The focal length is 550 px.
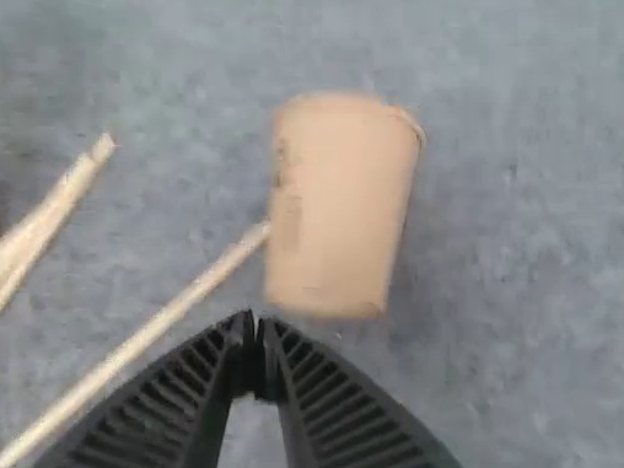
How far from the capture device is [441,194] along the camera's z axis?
0.999 ft

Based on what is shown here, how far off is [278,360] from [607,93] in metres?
0.311

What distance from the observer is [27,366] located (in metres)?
0.255

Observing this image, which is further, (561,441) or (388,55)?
(388,55)

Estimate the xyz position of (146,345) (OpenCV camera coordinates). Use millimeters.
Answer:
(-78, 53, 262)

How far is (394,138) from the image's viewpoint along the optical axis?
245 mm

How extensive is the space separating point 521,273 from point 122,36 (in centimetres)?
27.2

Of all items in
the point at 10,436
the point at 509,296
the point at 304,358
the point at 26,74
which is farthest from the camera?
the point at 26,74

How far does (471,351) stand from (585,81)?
18.9 centimetres

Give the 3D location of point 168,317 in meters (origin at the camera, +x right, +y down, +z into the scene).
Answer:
(-0.069, 0.040, 0.266)

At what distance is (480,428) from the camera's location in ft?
0.847

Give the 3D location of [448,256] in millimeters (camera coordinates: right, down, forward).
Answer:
(71, 11, 290)

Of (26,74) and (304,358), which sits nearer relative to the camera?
(304,358)

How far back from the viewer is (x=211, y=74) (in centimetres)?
33.1

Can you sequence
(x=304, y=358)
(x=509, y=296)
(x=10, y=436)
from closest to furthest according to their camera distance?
(x=304, y=358) → (x=10, y=436) → (x=509, y=296)

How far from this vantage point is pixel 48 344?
0.850ft

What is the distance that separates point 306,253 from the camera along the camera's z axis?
0.233 metres

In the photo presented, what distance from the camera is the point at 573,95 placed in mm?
338

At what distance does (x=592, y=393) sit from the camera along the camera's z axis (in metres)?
0.267

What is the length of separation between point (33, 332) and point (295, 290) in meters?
0.130

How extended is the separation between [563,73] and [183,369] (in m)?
0.323

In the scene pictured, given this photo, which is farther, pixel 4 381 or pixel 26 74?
pixel 26 74

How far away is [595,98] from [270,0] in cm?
21.0
